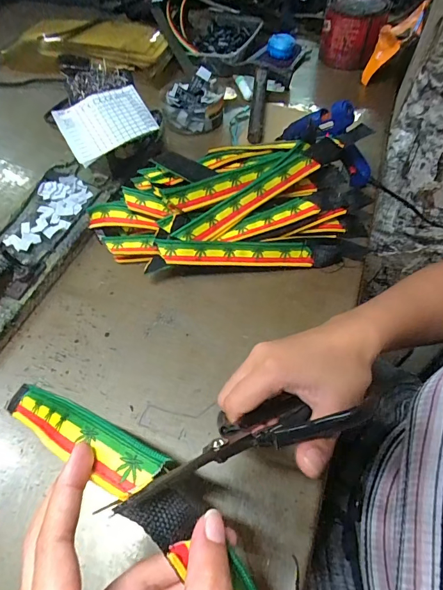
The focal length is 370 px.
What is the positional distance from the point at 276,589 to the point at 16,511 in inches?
8.43

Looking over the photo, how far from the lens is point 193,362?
37.4cm

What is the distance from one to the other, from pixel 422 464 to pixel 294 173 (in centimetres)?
30.3

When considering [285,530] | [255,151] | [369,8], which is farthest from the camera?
[369,8]

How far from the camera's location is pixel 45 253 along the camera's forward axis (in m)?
0.428

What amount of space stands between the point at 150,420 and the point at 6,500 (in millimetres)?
130

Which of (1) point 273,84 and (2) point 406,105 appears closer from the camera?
(2) point 406,105

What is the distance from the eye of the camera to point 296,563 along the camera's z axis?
0.280m

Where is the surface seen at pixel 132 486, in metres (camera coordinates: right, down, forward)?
(-0.042, 0.091, 0.177)

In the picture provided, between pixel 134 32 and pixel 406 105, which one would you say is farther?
pixel 134 32

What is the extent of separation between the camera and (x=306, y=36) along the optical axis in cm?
74.6

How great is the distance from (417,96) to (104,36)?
57.3 cm

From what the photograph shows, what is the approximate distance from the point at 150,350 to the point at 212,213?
0.536 ft

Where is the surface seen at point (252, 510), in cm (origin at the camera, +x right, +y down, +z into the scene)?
(2.5, 17.4, 30.1)

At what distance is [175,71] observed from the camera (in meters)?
0.658

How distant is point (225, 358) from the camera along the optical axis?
1.229ft

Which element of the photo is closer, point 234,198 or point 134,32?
point 234,198

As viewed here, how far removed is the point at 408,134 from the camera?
53.8 cm

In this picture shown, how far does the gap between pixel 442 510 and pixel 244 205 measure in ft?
1.048

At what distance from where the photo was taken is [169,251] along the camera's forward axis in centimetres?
40.1

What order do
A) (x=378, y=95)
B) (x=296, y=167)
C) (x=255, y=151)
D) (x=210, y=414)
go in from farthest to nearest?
(x=378, y=95), (x=255, y=151), (x=296, y=167), (x=210, y=414)

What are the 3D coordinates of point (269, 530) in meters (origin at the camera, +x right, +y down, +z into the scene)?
(0.038, 0.185, 0.293)

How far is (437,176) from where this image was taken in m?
0.505
